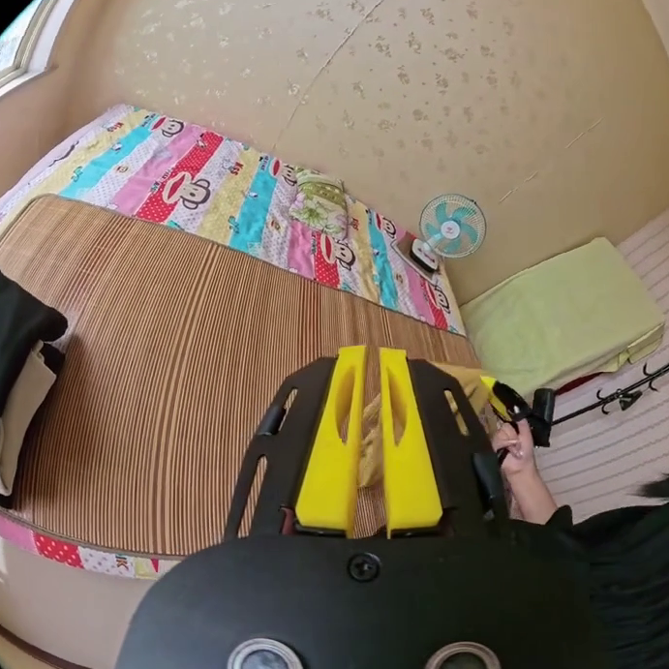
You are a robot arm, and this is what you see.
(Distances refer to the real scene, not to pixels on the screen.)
Straight-line distance, point (558, 337) to point (592, 331): 0.33 m.
Straight-line distance, point (509, 251) to point (381, 139): 1.53 m.
Straight-line distance, point (265, 274) to point (508, 230): 2.06 m.
